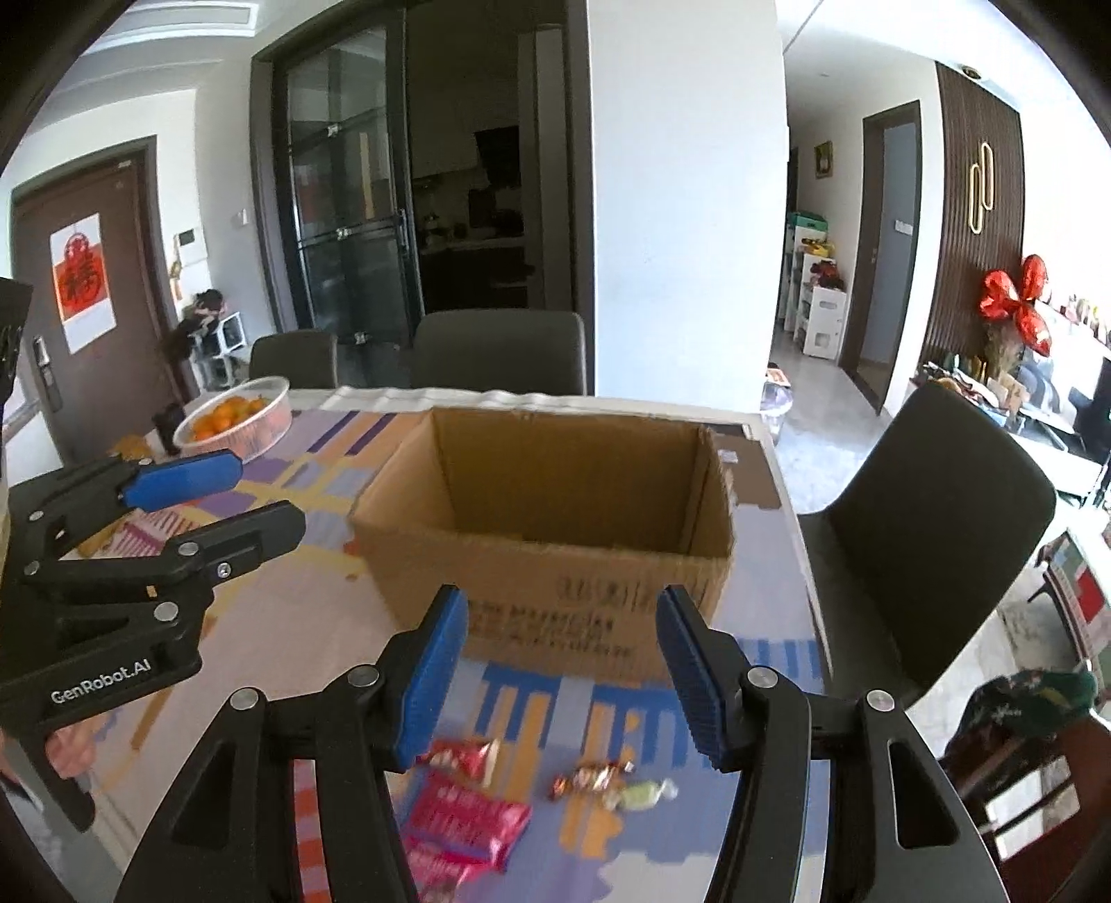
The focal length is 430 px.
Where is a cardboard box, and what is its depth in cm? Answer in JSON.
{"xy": [561, 522], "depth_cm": 40.3}
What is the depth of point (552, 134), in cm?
112.7
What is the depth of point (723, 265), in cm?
115.1
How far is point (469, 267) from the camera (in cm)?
321.6
